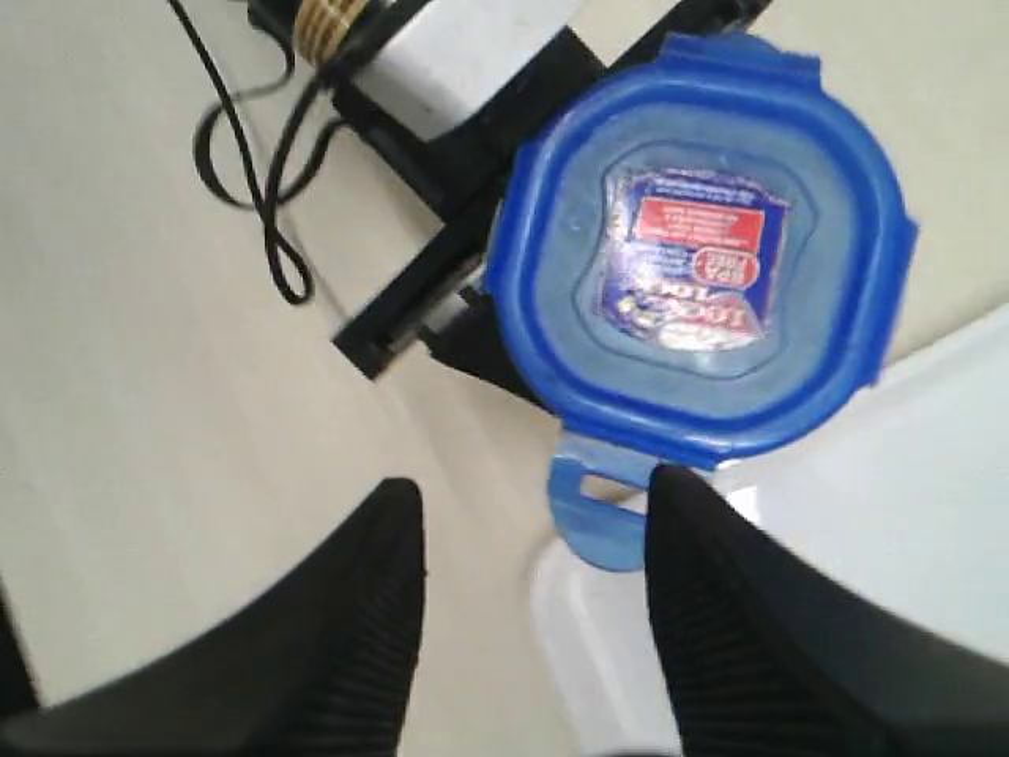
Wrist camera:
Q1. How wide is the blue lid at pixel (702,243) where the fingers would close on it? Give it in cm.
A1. Approximately 8.9 centimetres.

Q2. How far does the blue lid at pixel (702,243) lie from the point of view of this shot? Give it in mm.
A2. Maybe 169 millimetres.

